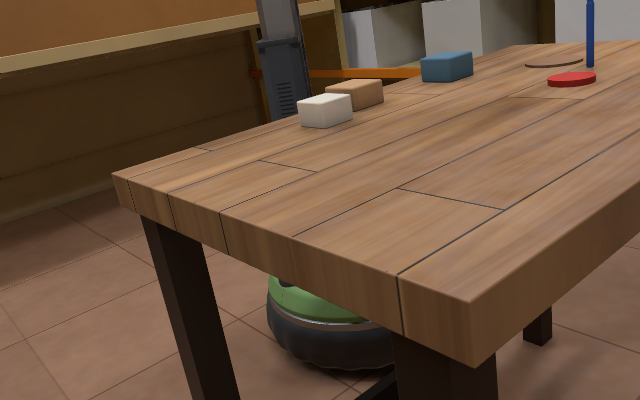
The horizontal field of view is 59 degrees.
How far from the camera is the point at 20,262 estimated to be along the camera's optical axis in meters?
2.720

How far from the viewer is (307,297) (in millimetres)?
1515

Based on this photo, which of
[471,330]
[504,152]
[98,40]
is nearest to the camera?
[471,330]

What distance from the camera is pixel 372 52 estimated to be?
11.114ft

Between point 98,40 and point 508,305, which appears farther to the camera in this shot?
point 98,40

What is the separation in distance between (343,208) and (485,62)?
2.594 ft

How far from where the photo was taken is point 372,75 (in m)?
3.268

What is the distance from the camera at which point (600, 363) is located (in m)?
1.423

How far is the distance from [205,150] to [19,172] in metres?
3.001

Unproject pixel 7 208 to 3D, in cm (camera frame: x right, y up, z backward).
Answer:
(-183.8, -5.0, -335.7)

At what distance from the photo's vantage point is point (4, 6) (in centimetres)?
231.8

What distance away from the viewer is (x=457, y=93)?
3.055 ft

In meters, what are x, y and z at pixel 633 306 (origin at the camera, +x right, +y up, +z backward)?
(0.892, -0.303, -1.624)

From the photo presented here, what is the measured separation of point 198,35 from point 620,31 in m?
1.890

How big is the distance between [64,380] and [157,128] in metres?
2.395

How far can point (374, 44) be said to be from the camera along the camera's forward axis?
3354 millimetres

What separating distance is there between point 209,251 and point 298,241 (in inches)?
81.57

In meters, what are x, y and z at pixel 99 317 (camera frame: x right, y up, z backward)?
(-0.800, -0.427, -2.072)

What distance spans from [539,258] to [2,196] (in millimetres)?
3558

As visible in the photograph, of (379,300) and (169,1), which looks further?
(169,1)

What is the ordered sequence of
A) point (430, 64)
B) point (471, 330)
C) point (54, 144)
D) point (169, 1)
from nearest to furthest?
1. point (471, 330)
2. point (430, 64)
3. point (169, 1)
4. point (54, 144)

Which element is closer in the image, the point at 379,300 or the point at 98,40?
the point at 379,300

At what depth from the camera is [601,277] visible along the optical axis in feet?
5.880
